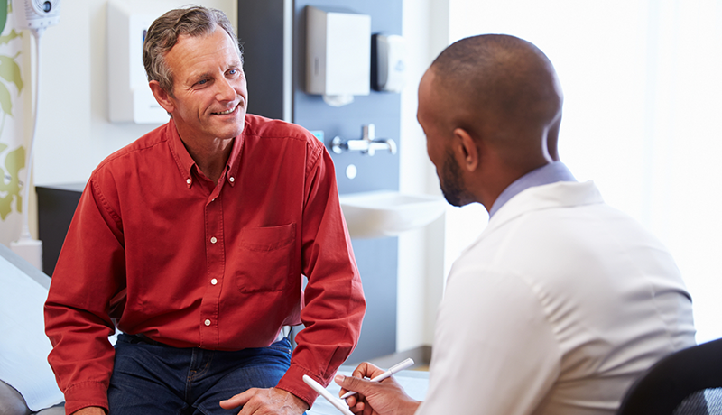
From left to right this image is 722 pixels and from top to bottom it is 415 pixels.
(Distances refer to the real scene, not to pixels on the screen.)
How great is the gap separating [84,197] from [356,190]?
1607mm

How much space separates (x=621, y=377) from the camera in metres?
0.72

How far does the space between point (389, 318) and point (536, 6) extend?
154 cm

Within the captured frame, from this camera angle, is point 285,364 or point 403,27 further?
point 403,27

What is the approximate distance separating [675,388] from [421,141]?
2623 mm

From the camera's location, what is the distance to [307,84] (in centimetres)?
266

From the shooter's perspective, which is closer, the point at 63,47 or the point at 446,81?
the point at 446,81

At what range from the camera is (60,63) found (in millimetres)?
2291

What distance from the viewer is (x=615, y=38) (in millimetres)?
2537

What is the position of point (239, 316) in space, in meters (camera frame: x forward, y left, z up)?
(1.36, 0.25, -0.23)

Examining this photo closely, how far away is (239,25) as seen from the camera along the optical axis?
9.11ft

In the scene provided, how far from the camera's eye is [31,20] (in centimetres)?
210

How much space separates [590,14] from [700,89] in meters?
0.52

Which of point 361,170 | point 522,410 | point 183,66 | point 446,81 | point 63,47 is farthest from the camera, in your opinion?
point 361,170

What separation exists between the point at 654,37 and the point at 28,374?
233 centimetres

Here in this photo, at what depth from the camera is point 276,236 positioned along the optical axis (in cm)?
140

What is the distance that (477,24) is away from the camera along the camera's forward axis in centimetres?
295

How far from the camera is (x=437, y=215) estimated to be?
2.72 meters

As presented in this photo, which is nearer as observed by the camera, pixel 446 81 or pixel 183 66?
pixel 446 81

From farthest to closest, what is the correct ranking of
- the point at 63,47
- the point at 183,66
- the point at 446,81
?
the point at 63,47 > the point at 183,66 > the point at 446,81

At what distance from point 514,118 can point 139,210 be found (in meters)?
0.88

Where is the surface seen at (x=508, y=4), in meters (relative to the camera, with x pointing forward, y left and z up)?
(2.85, -0.64, 0.89)

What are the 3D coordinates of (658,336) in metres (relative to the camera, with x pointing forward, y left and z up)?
(0.73, -0.33, -0.14)
